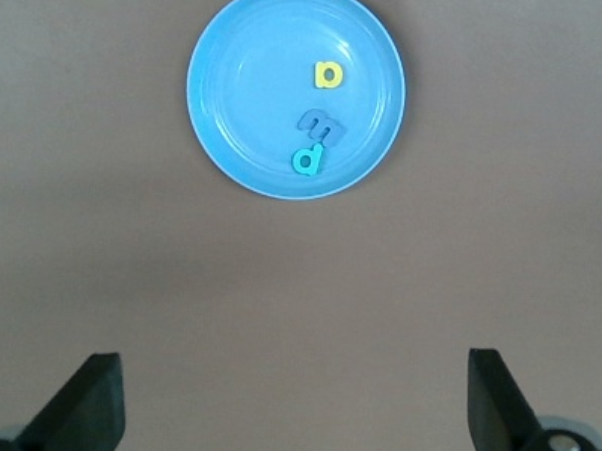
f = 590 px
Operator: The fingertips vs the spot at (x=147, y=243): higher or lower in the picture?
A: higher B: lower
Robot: B: lower
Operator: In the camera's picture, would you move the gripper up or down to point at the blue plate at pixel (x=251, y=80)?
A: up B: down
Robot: A: up
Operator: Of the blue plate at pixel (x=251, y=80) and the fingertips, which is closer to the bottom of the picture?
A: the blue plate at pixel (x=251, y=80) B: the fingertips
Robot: B: the fingertips
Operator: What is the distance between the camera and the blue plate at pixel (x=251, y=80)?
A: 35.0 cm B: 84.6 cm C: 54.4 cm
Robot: C: 54.4 cm
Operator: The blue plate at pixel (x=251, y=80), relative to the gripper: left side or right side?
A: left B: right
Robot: A: left
